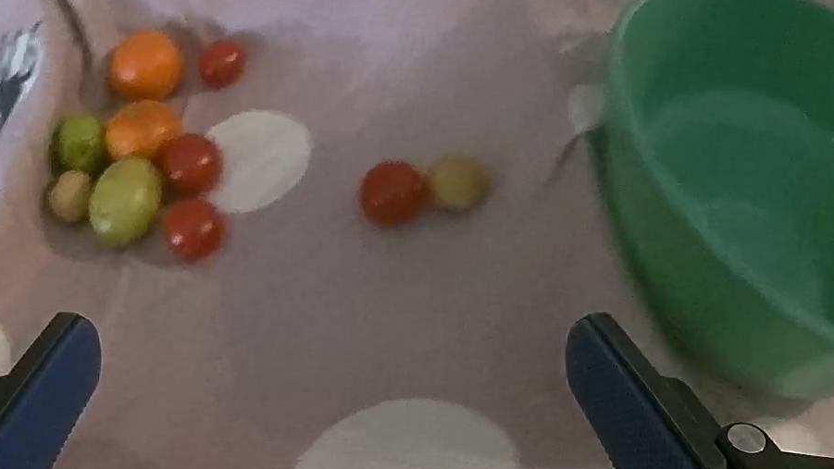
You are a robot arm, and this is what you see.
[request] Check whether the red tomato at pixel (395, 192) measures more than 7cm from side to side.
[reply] no
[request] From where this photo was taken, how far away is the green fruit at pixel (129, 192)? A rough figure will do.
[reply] 25cm
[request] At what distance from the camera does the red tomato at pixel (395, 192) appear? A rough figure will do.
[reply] 24cm
